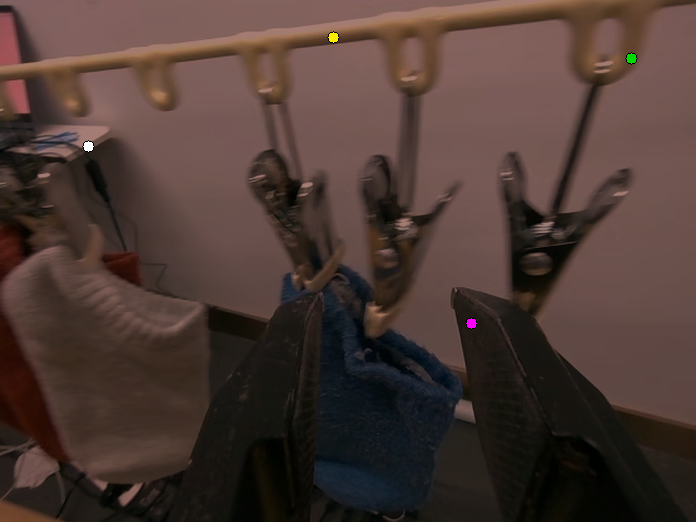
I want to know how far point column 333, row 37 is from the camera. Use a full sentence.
In camera coordinates, point column 333, row 37 has a depth of 0.13 meters.
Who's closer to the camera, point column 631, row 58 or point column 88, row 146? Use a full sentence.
Point column 631, row 58 and point column 88, row 146 differ in depth, and the closer of them is point column 631, row 58.
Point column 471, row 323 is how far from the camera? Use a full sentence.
Point column 471, row 323 is at a depth of 0.09 meters.
